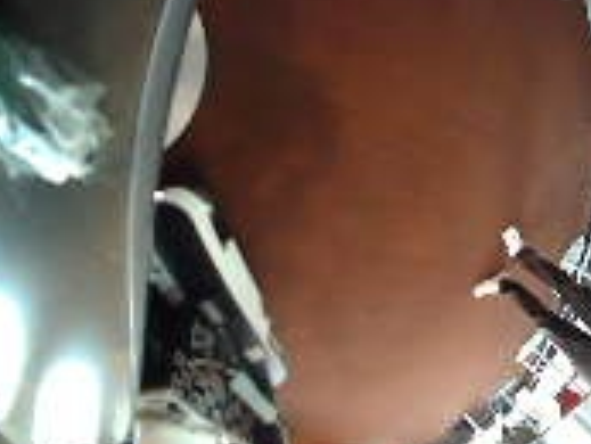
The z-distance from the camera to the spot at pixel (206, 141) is 83cm.
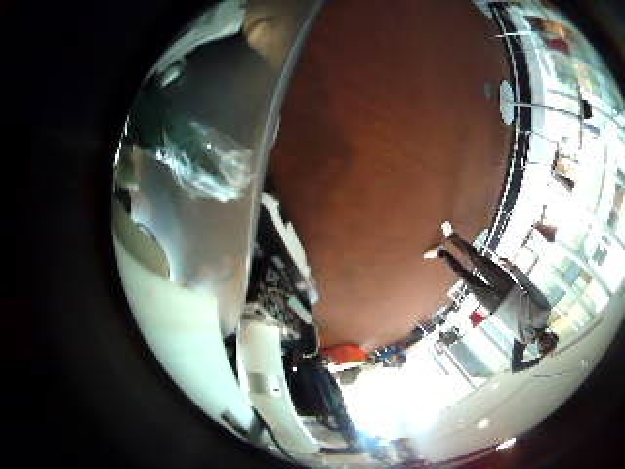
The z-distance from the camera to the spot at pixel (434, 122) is 101cm.
